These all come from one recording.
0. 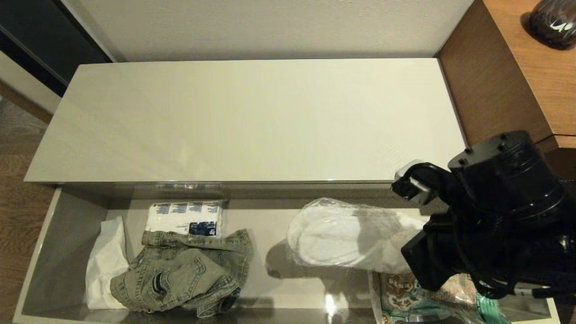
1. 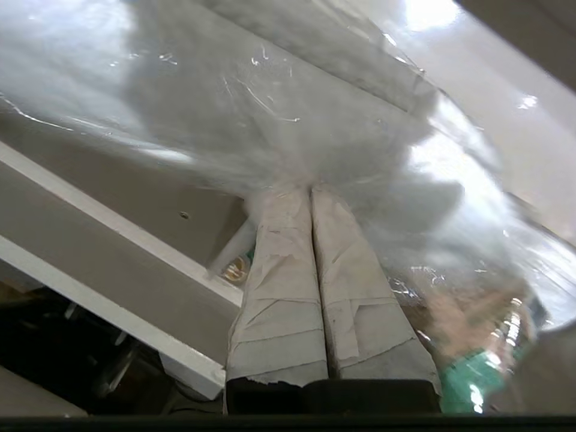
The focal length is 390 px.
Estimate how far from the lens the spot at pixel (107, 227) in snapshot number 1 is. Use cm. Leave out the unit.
28.6
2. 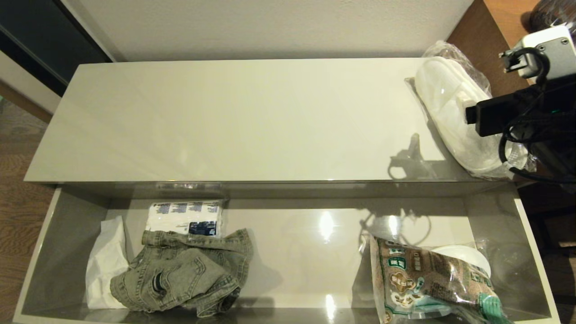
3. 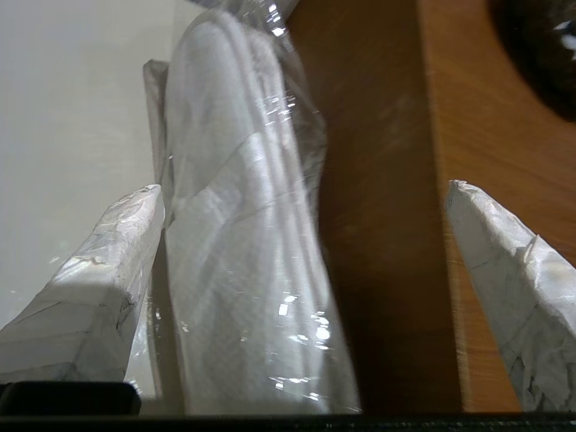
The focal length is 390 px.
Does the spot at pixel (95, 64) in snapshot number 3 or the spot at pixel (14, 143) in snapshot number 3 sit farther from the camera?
spot at pixel (95, 64) in snapshot number 3
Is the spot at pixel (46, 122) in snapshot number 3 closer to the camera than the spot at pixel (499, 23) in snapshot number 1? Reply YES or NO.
YES
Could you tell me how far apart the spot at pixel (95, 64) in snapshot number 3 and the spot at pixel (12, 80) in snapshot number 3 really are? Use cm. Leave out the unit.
5.6
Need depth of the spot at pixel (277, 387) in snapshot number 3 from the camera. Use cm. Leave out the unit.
16.0
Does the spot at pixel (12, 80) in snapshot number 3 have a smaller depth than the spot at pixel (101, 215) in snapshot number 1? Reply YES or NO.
YES
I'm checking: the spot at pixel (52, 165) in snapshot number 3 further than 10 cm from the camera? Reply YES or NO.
YES
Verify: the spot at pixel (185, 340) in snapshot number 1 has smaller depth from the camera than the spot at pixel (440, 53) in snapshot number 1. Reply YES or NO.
YES
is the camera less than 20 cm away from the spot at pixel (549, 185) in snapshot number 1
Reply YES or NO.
NO
